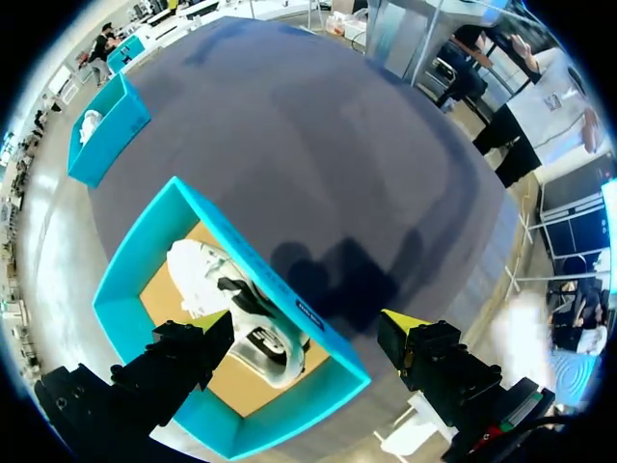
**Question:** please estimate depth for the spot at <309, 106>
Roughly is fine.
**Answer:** The spot at <309, 106> sits about 41 cm away.

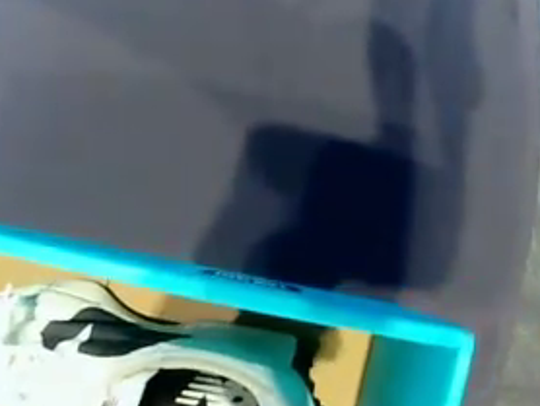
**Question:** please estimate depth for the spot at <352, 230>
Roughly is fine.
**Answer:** The spot at <352, 230> sits about 31 cm away.

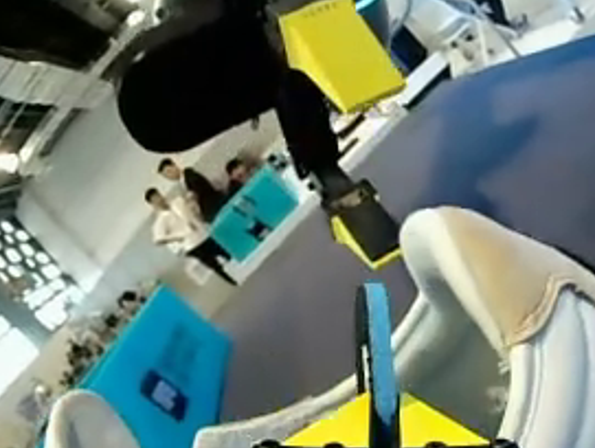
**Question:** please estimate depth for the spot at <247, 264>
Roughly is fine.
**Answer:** The spot at <247, 264> sits about 152 cm away.

